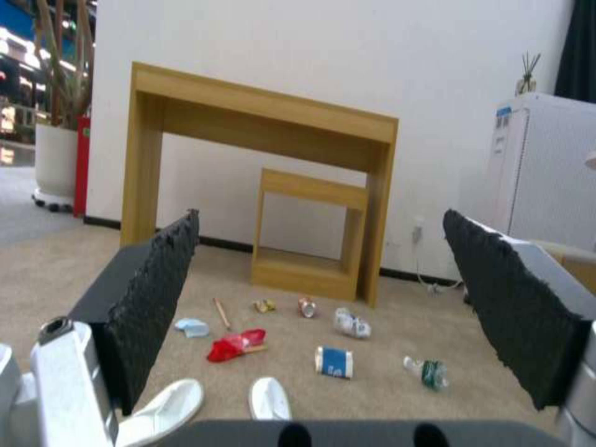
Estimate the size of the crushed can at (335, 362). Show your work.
Physical size ≈ 12.4 cm
Opposite edges: (314, 359), (352, 365)
Apparent size = √((352 - 314)² + (365 - 359)²) = 38 px
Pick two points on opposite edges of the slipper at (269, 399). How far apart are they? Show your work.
Physical size ≈ 9.7 cm
Opposite edges: (249, 403), (286, 397)
Apparent size = √((286 - 249)² + (403 - 397)²) = 37 px
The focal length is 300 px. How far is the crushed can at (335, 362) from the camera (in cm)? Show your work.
Distance = focal length × physical size / apparent size = 300 × 12.4 / 38 = 97.9 cm
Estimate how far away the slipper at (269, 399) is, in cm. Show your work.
Distance = focal length × physical size / apparent size = 300 × 9.7 / 37 = 78.6 cm
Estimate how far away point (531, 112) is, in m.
1.61
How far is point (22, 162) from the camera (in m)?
4.24
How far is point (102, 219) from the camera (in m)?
2.03
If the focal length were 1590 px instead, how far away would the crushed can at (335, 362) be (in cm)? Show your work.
Distance = focal length × physical size / apparent size = 1590 × 12.4 / 38 = 518.8 cm
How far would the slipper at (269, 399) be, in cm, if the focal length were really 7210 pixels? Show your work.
Distance = focal length × physical size / apparent size = 7210 × 9.7 / 37 = 1890.2 cm
